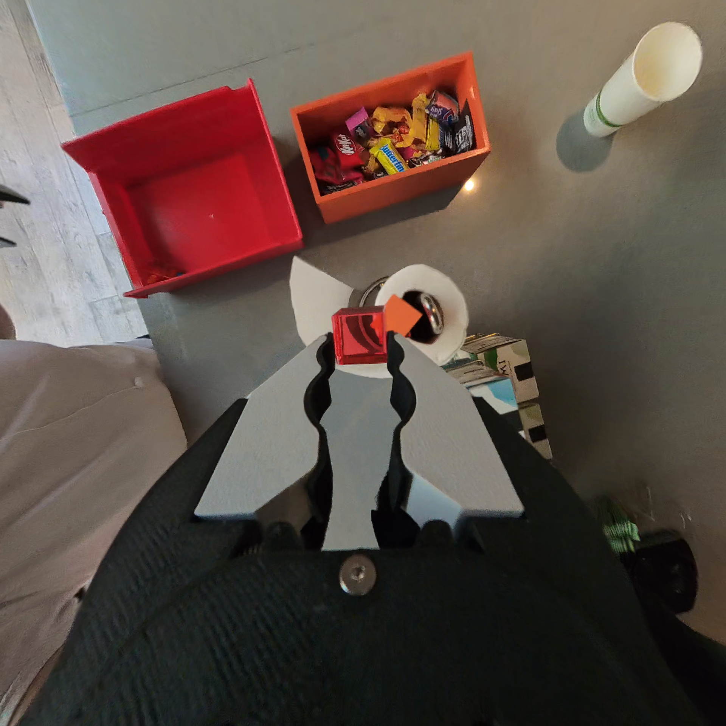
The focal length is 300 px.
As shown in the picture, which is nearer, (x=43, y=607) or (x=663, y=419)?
(x=43, y=607)

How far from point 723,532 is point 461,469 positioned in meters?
0.941

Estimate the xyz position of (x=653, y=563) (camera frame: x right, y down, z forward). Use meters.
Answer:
(0.569, 0.393, 0.596)

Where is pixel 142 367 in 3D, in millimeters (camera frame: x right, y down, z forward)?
(-394, 8, 543)

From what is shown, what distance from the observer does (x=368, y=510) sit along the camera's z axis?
60.9 cm

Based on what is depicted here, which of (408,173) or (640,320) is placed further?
(640,320)

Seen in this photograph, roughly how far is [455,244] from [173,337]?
1.756 ft

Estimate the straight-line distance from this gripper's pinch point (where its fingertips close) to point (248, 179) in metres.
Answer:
0.507

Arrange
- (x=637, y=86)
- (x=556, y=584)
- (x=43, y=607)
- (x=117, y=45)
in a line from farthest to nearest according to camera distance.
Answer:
(x=117, y=45)
(x=637, y=86)
(x=43, y=607)
(x=556, y=584)

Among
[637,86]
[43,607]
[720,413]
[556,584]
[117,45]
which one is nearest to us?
[556,584]

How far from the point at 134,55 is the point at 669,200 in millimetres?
921

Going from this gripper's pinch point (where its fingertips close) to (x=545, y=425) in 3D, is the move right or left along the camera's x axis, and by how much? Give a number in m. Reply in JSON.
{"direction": "right", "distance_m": 0.351}

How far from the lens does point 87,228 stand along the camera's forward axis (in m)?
1.533

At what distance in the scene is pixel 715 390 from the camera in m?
0.572

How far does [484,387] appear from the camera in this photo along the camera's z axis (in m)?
0.289

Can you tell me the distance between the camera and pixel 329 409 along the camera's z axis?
57.9 cm

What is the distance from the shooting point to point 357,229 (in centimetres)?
53.0

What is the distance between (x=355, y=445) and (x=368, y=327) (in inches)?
18.97

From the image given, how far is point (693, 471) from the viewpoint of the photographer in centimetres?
59.5

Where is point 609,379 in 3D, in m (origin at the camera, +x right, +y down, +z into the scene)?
(0.461, 0.031, 0.570)

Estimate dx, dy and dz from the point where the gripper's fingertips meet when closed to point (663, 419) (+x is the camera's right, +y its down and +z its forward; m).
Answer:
(0.573, 0.122, 0.427)

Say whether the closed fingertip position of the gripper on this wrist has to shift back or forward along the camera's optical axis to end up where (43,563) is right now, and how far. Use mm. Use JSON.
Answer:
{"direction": "forward", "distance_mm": 168}

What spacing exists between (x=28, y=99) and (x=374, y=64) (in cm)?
201.6

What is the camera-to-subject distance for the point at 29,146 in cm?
147.4

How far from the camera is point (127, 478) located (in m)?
0.443

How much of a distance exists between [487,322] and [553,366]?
15.1cm

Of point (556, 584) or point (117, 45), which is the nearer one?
point (556, 584)
